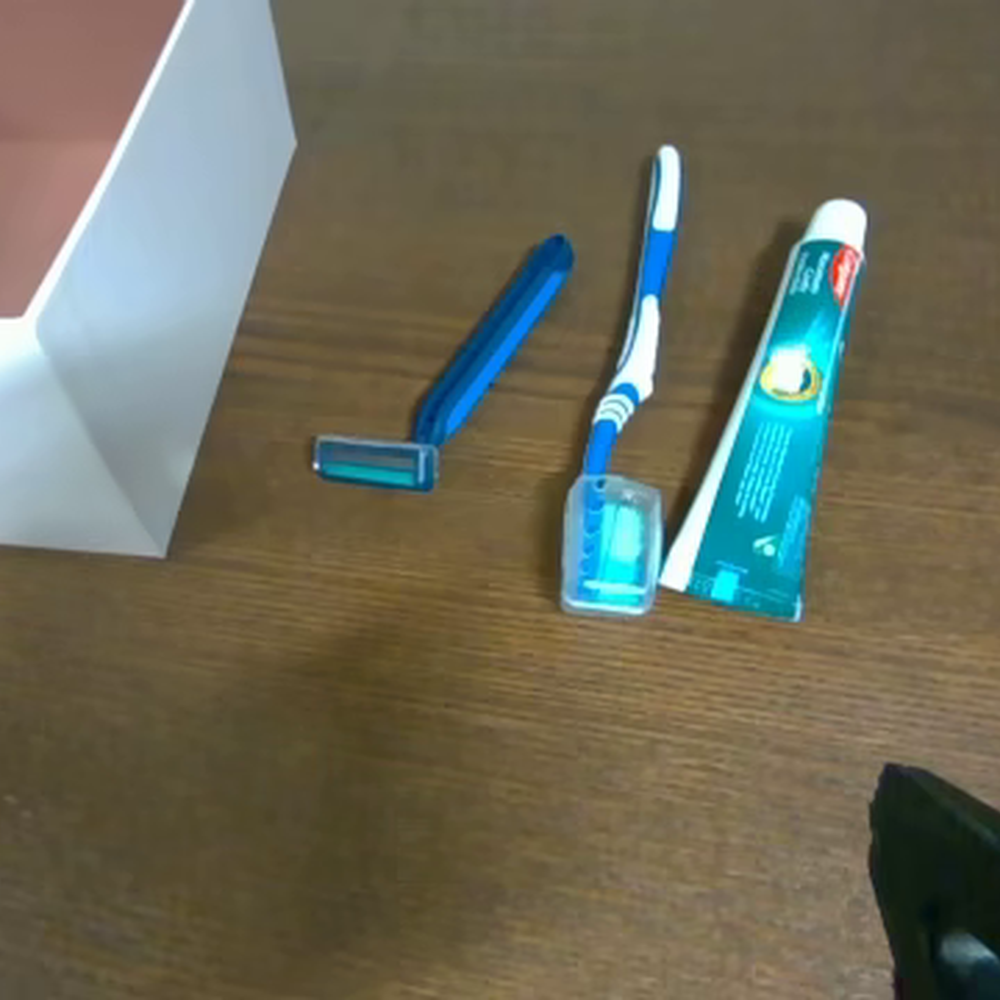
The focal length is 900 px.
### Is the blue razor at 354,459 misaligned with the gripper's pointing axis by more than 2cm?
Yes

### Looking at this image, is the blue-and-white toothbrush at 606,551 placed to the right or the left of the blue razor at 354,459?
right

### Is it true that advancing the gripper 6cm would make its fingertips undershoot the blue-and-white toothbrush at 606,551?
Yes

